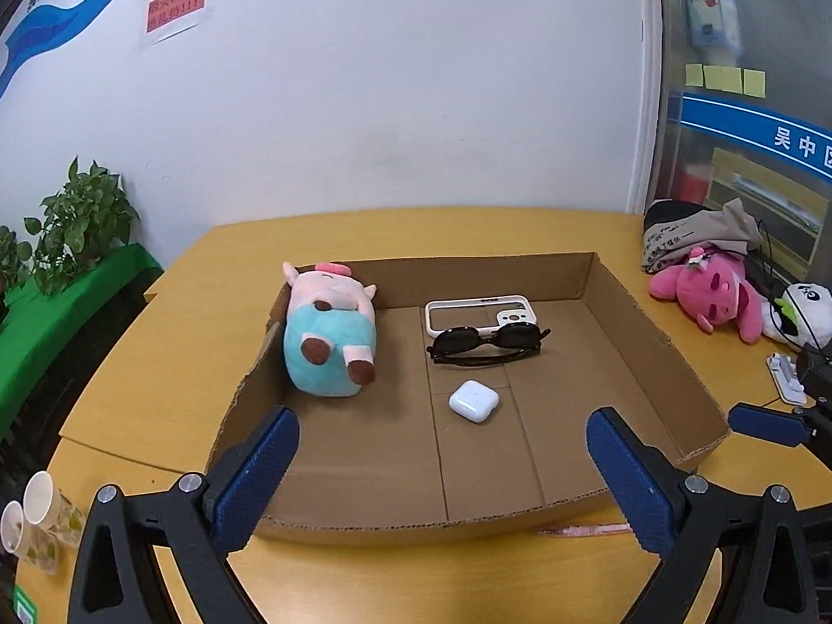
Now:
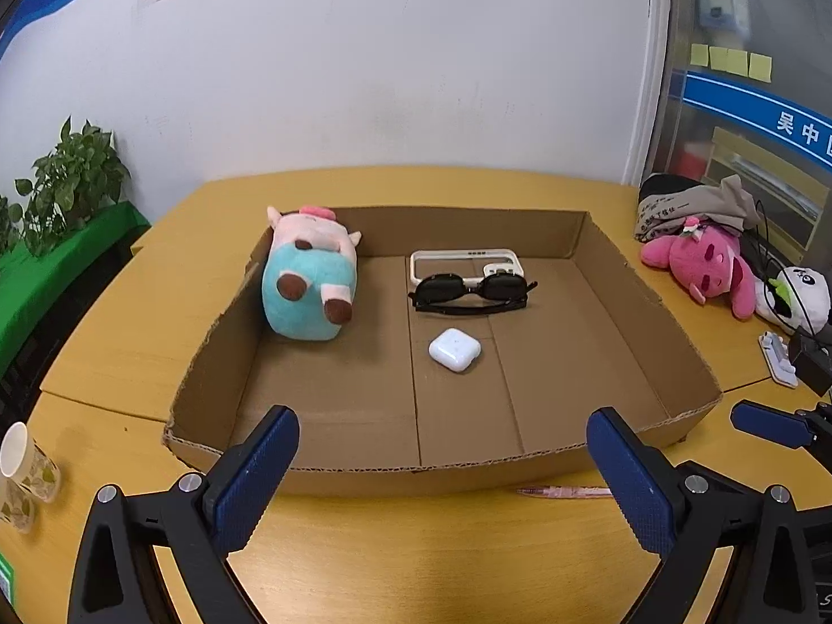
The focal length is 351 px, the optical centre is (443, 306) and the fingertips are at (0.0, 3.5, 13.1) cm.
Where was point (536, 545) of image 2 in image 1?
[558, 581]
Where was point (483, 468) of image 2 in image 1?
[508, 519]
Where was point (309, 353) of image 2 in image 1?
[332, 408]
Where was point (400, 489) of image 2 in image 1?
[427, 538]
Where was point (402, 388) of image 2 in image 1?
[425, 442]
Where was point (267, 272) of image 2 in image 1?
[289, 333]
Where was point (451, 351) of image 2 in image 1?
[470, 403]
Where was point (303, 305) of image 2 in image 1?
[327, 367]
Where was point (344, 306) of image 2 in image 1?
[366, 366]
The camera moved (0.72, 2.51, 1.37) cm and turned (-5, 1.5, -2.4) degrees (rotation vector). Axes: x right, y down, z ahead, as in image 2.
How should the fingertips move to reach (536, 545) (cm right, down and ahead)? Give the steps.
Same point in image 1: (558, 581)
Lens distortion: too large to triangulate
Depth by eye ≈ 21.0 cm
Right of the camera ≈ 6.9 cm
Down from the camera ≈ 17.9 cm
Offset = (right, down, depth) − fingertips = (6.9, 17.9, 21.0) − (0.0, 3.5, 13.1) = (6.9, 14.4, 7.9) cm
Is that point where the fingertips would close? no
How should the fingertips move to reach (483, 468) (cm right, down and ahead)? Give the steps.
Same point in image 1: (508, 519)
Lens distortion: too large to triangulate
Depth by eye ≈ 19.7 cm
Right of the camera ≈ 2.5 cm
Down from the camera ≈ 9.9 cm
Offset = (right, down, depth) − fingertips = (2.5, 9.9, 19.7) − (0.0, 3.5, 13.1) = (2.5, 6.4, 6.6) cm
Is that point where the fingertips would close? no
